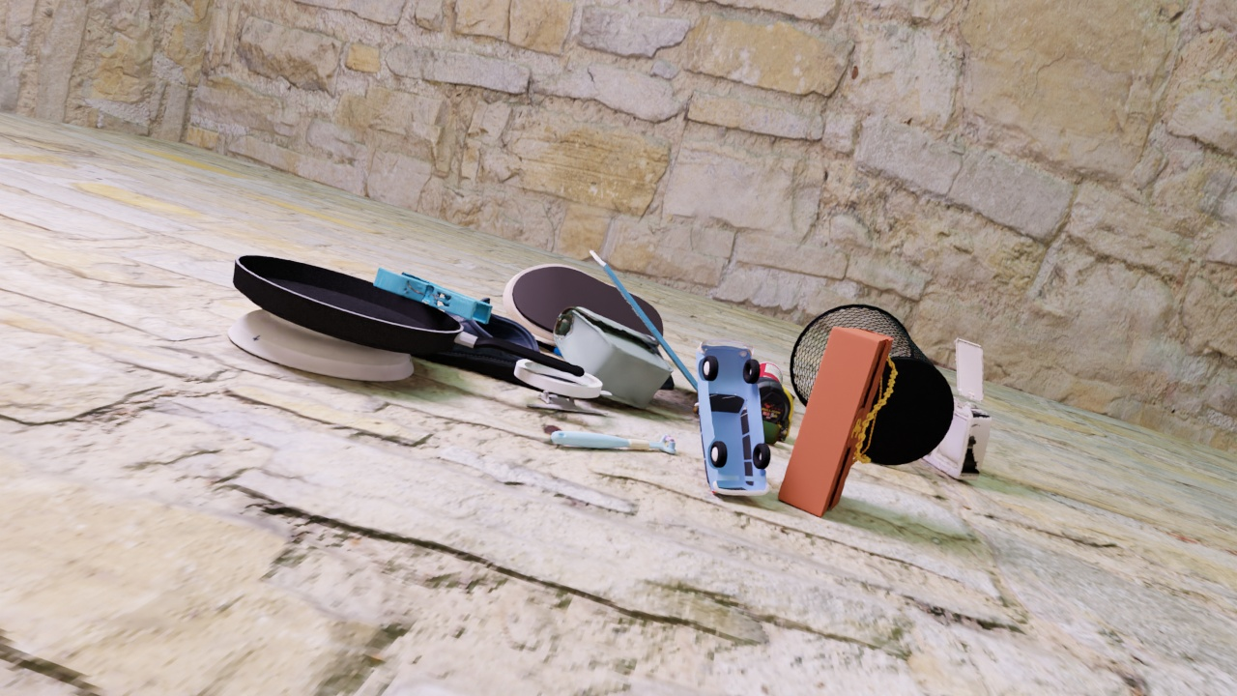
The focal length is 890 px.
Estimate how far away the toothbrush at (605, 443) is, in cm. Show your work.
Opposite edges: (549, 439), (676, 445)
True size across the view: about 12.1 cm
Size in the image = sqrt((676 - 549)^2 + (445 - 439)^2) = 127 px
Distance from the camera = focal length * true size / size in the image = 890 * 12.1 / 127 = 84.8 cm
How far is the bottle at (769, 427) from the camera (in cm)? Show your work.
Opposite edges: (693, 404), (781, 439)
True size across the view: about 11.5 cm
Size in the image = sqrt((781 - 693)^2 + (439 - 404)^2) = 95 px
Distance from the camera = focal length * true size / size in the image = 890 * 11.5 / 95 = 107.7 cm
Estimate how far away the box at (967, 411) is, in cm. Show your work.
Opposite edges: (981, 347), (947, 474)
True size across the view: about 18.0 cm
Size in the image = sqrt((981 - 947)^2 + (474 - 347)^2) = 131 px
Distance from the camera = focal length * true size / size in the image = 890 * 18.0 / 131 = 122.3 cm
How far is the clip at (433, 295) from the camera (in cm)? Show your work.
Opposite edges: (375, 275), (491, 315)
True size across the view: about 12.9 cm
Size in the image = sqrt((491 - 375)^2 + (315 - 275)^2) = 123 px
Distance from the camera = focal length * true size / size in the image = 890 * 12.9 / 123 = 93.3 cm
